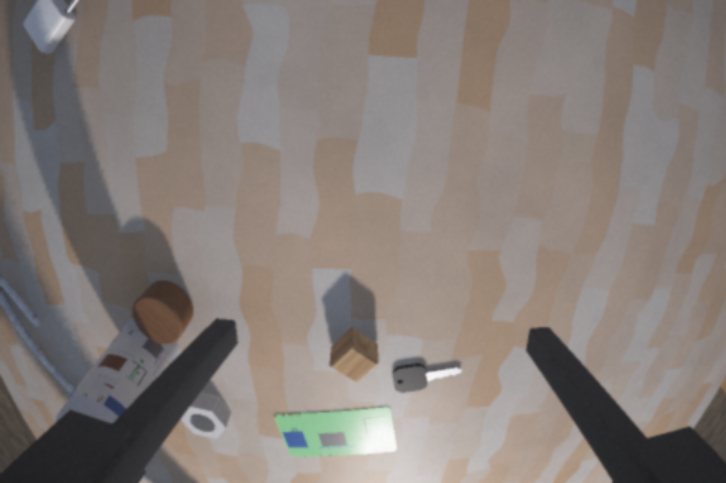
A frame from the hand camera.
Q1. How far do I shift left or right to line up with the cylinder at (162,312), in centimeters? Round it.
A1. Approximately 13 cm to the left.

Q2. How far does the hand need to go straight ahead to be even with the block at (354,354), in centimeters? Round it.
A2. 8 cm.

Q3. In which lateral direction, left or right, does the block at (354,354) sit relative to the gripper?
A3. Left!

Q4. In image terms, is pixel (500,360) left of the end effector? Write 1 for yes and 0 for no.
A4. 0

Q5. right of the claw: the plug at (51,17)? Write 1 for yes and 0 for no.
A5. 0

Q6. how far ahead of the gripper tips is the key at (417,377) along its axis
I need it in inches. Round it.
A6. That'd be 4 in.

